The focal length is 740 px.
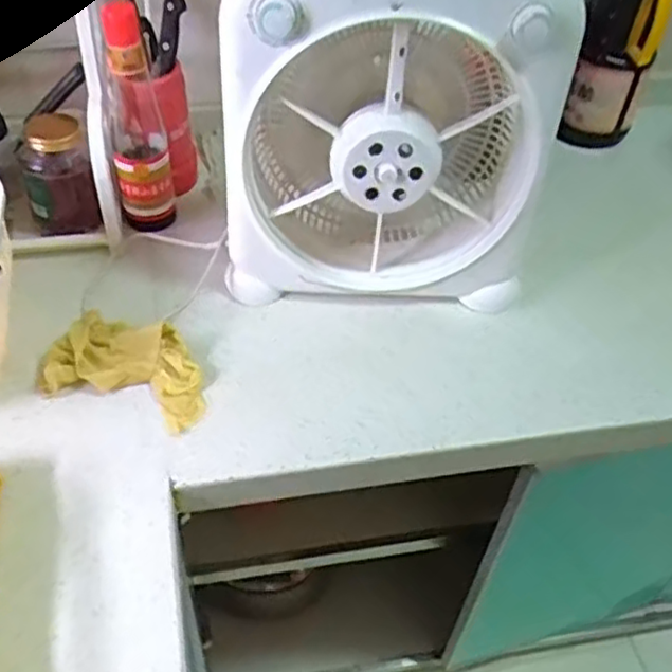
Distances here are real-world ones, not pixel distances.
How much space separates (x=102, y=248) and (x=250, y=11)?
0.350 m

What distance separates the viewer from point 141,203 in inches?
35.05

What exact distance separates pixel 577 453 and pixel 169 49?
64.5 centimetres

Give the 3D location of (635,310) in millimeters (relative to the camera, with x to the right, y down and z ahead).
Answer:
(518, -43, 1325)

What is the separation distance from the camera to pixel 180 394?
721mm

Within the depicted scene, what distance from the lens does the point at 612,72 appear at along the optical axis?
102.5 cm

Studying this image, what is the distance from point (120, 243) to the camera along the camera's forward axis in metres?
0.869

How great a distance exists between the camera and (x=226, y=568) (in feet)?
3.443

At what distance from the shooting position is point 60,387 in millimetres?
718

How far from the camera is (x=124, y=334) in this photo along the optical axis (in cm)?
73.6

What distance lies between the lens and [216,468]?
67.3cm

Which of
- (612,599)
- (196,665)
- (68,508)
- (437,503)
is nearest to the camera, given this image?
(68,508)

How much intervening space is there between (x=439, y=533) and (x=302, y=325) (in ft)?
1.279

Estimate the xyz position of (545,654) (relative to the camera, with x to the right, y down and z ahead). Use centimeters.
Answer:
(35.2, 53.8, 126.6)

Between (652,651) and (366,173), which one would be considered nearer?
(366,173)

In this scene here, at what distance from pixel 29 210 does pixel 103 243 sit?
0.106 meters

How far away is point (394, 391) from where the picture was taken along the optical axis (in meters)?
0.759

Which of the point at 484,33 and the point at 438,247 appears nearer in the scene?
the point at 484,33

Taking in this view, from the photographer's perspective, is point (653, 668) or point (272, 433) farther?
point (653, 668)

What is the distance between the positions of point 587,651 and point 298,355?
845 mm

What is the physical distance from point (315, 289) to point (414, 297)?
111 millimetres

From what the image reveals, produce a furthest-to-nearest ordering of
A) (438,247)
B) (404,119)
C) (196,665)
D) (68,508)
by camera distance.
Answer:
(196,665)
(438,247)
(404,119)
(68,508)

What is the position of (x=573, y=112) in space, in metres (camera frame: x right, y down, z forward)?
(0.344, -0.325, 1.114)
